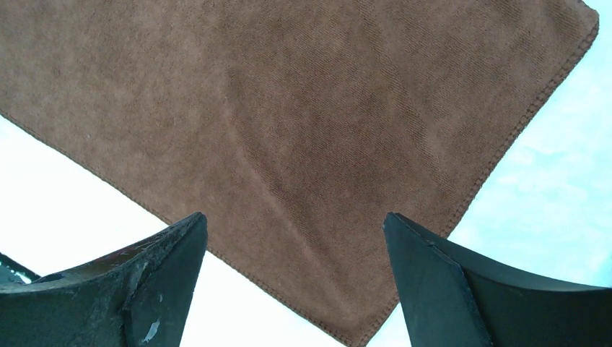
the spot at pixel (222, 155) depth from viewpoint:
24.1 cm
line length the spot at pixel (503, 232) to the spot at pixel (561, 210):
4.0 cm
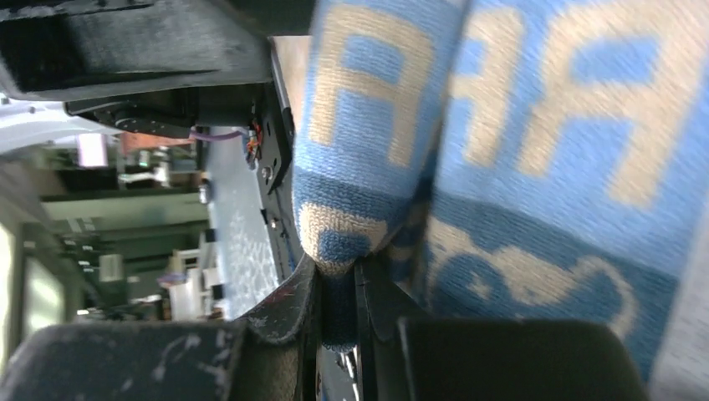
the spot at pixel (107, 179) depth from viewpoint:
385.5 cm
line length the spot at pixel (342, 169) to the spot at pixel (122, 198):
444.7 cm
